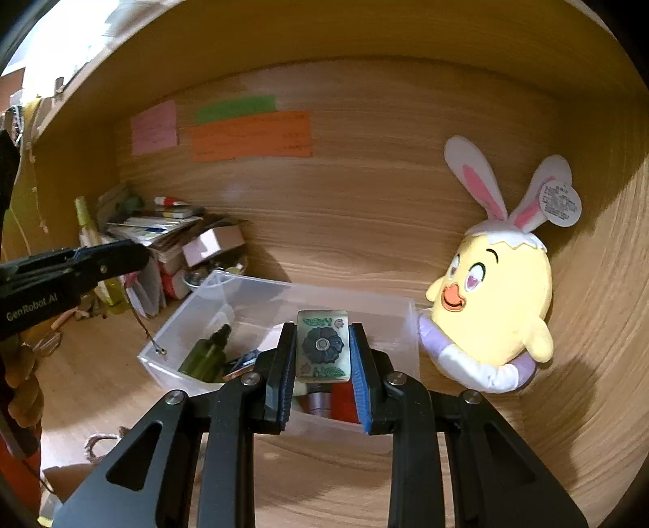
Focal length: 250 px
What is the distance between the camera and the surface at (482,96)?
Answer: It's roughly 0.195 meters from the lens.
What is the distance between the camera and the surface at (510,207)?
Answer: It's roughly 0.251 meters from the lens.
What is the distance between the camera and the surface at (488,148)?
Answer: It's roughly 0.226 meters from the lens.
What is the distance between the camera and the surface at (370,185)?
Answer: It's roughly 0.302 meters from the lens.
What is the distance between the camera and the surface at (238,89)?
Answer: It's roughly 0.270 meters from the lens.
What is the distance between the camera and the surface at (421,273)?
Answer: It's roughly 0.344 meters from the lens.
